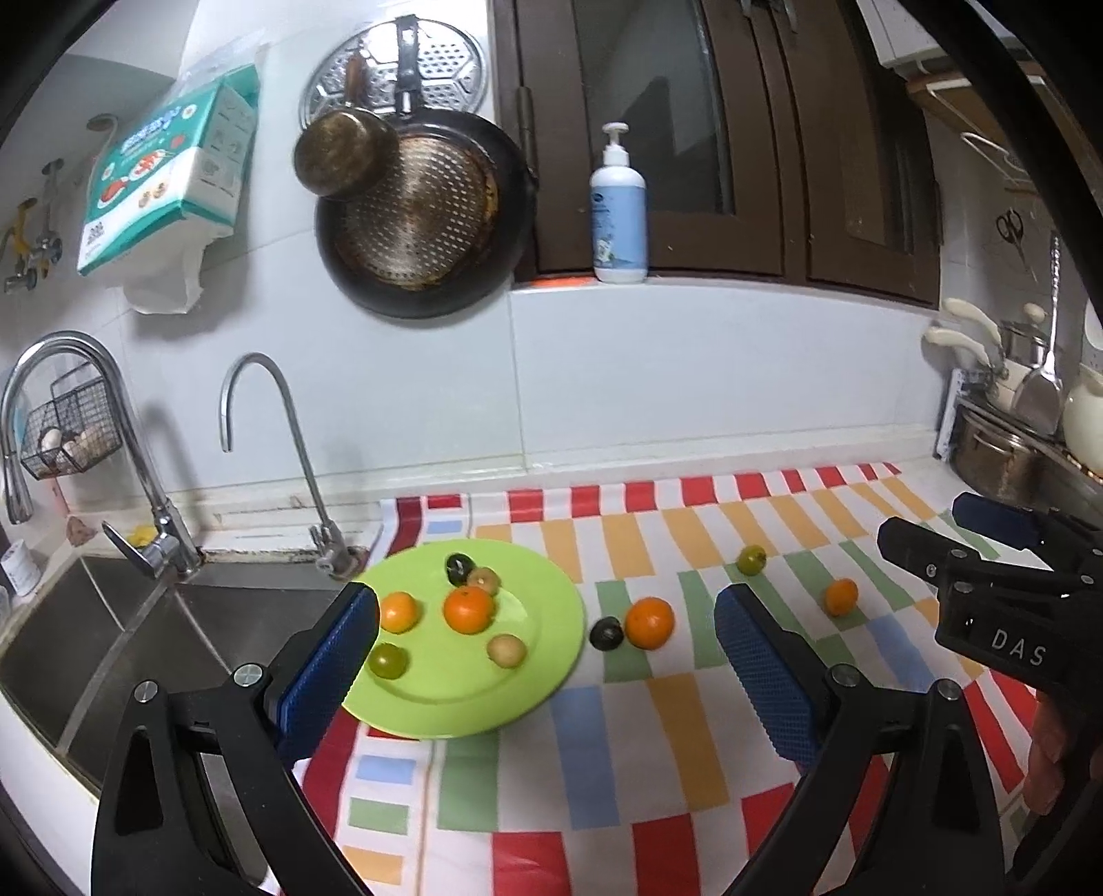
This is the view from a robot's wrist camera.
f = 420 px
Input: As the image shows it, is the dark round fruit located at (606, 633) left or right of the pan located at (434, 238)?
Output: right
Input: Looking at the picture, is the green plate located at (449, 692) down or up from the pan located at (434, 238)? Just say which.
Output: down
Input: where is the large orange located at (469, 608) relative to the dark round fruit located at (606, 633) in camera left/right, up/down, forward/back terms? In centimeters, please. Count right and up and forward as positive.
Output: [-10.6, +1.4, +1.6]
